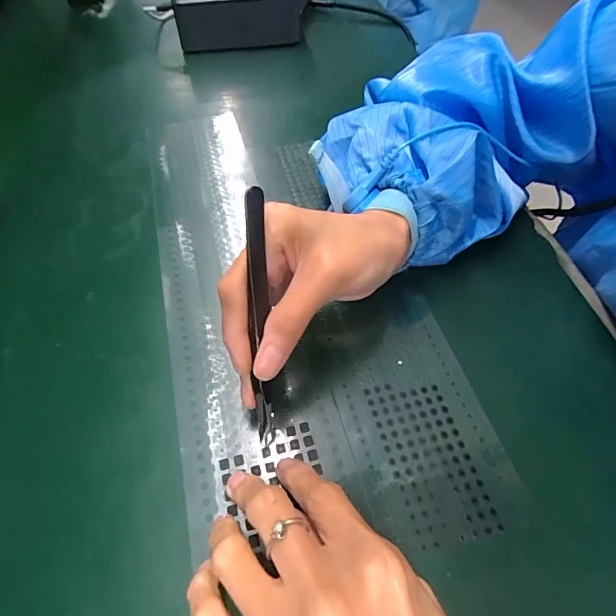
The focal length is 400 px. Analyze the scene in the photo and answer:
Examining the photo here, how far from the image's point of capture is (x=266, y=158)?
330 millimetres

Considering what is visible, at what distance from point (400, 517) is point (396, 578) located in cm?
6.8

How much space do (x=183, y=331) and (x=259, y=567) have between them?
13.9 centimetres

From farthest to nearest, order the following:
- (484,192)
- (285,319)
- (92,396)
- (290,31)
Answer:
(290,31), (484,192), (92,396), (285,319)

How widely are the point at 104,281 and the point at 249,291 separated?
0.137m

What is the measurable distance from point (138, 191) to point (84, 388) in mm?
160

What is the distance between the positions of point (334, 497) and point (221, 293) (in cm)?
9.3

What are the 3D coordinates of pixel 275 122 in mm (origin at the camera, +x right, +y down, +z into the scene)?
(-31, -167, 357)

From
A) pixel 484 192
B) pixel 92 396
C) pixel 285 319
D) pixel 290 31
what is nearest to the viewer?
pixel 285 319

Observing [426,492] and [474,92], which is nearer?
[426,492]

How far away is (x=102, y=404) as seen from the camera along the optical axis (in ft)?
0.691

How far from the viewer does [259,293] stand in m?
0.175

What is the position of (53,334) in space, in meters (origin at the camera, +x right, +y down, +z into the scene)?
(-0.155, 0.016, 0.234)

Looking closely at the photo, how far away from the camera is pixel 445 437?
0.202 meters

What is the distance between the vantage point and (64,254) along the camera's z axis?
10.63 inches

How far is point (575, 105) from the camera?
231 millimetres

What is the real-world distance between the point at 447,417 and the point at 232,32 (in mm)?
430

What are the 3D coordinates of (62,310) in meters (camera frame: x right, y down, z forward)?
(-0.156, 0.001, 0.245)

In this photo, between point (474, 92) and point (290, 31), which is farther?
point (290, 31)

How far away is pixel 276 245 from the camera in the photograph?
17.4 centimetres

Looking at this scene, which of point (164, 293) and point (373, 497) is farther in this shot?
point (164, 293)

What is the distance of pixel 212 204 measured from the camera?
29.6 cm

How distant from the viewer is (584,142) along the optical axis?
9.48 inches
